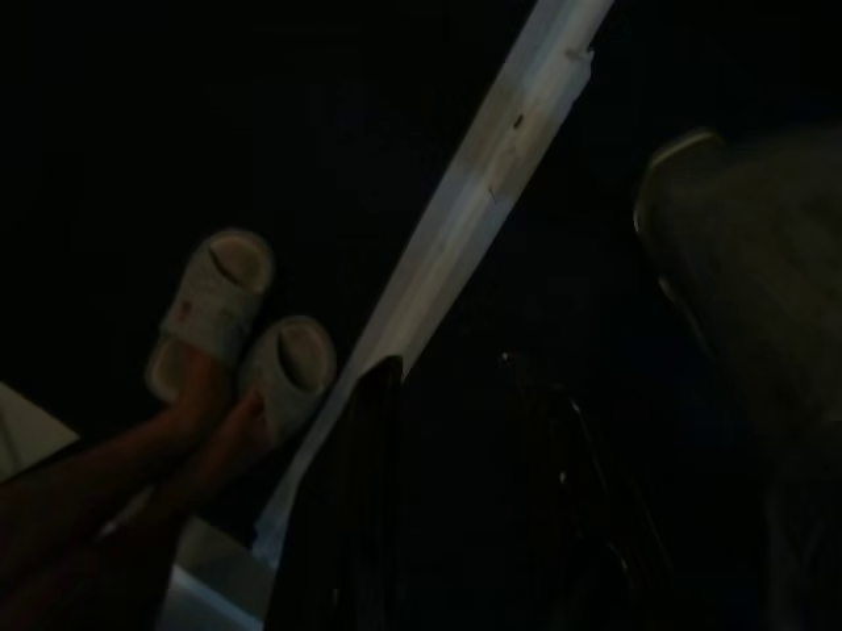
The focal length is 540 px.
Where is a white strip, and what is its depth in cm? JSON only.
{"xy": [545, 72], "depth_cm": 48.6}
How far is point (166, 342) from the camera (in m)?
0.639
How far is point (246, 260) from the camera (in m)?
0.600
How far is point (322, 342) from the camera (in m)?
0.626
